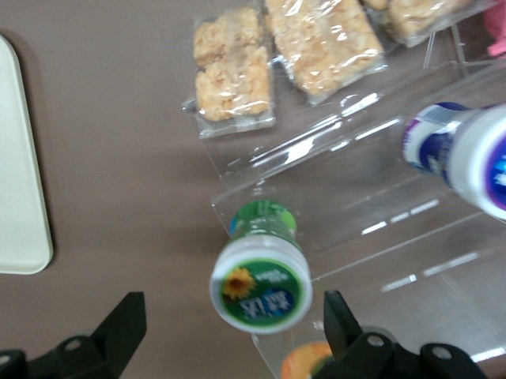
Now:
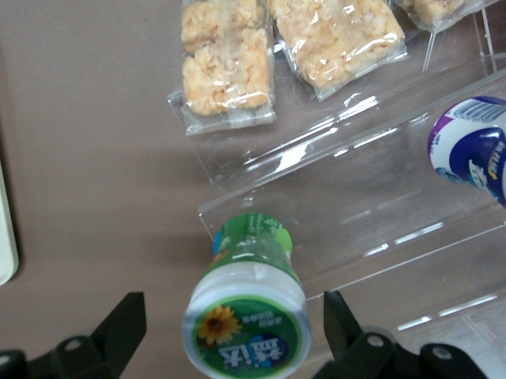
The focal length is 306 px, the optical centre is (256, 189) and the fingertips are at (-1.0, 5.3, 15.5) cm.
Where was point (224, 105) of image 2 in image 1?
[231, 112]
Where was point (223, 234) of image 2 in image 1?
[237, 219]
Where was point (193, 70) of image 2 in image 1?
[204, 83]
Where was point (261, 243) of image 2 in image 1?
[268, 221]
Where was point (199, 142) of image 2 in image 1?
[210, 144]
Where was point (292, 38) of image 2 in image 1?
[289, 53]
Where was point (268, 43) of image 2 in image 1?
[268, 58]
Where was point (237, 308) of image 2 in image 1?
[252, 269]
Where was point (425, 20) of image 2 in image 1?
[402, 35]
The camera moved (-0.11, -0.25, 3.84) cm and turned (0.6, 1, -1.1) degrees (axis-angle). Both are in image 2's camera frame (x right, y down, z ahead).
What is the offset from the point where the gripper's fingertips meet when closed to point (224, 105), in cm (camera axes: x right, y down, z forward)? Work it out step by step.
Same point in image 1: (231, 112)
Lens distortion: small
With the camera's turn undone = (231, 112) rotated by (-0.6, -1, 1.1) degrees = (227, 115)
Shift in y = 115 - 105 = 10 px
Pixels from centre = 115 - 189 = -74 px
Depth = (focal length · move down - pixels from centre · move ahead) / shift = (306 · (-0.25) - (-74) · 3.84) / 10 = (-76.5 - (-284.16)) / 10 = 207.66 / 10 = 20.8 cm
Right of the camera = (x - centre x) · depth / focal length = (224 - 256) · 20.8 / 306 = -2.2 cm
Down from the camera = (y - centre y) · depth / focal length = (105 - 189) · 20.8 / 306 = -5.7 cm
Offset = (right, down, depth) - fingertips = (-2.2, -5.7, 20.8) - (-1.0, 5.3, 15.5) = (-1.2, -11.0, 5.3) cm
Between the fingers? no
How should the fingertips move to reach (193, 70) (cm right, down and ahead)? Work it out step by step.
Same point in image 1: (204, 83)
Lens distortion: small
With the camera's turn undone = (204, 83) rotated by (-0.6, -1, 1.1) degrees = (201, 85)
Shift in y = 85 - 70 = 15 px
Pixels from centre = 85 - 189 = -104 px
Depth = (focal length · move down - pixels from centre · move ahead) / shift = (306 · (-0.25) - (-104) · 3.84) / 15 = (-76.5 - (-399.36)) / 15 = 322.86 / 15 = 21.5 cm
Right of the camera ≈ -4.5 cm
Down from the camera ≈ -8.5 cm
Offset = (right, down, depth) - fingertips = (-4.5, -8.5, 21.5) - (-1.0, 5.3, 15.5) = (-3.5, -13.8, 6.0) cm
Between the fingers? no
